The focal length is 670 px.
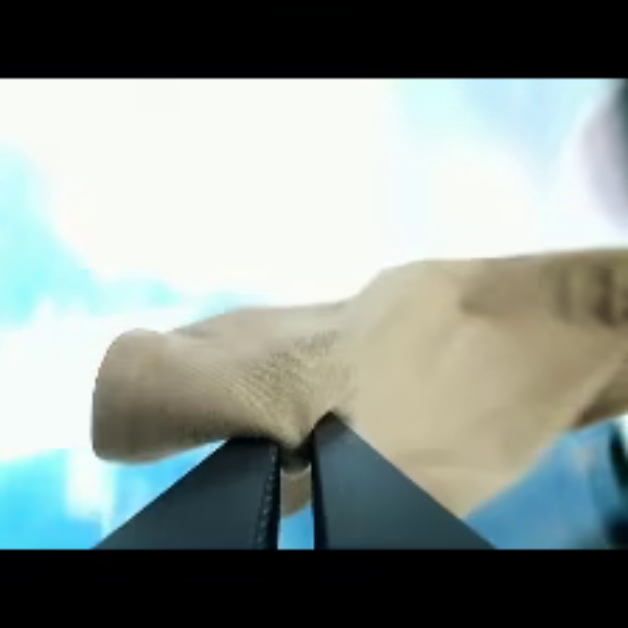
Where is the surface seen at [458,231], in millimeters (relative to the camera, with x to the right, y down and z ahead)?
(197, -112, 802)

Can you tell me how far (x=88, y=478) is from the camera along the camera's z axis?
0.485m

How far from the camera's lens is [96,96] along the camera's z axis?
58.4 centimetres

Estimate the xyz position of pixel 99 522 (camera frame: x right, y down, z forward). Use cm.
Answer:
(-13.8, 14.2, 48.2)

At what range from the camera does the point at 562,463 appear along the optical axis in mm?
772

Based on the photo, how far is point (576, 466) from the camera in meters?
0.781

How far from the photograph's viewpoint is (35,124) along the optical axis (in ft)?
1.813

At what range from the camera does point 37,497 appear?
18.25 inches

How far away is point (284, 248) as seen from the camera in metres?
0.647

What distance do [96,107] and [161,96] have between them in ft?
0.218

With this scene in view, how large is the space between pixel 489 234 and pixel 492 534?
361 mm

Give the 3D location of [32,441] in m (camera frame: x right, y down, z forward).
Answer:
(-0.182, 0.082, 0.472)

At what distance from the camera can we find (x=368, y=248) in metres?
0.716

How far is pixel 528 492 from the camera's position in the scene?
2.386ft
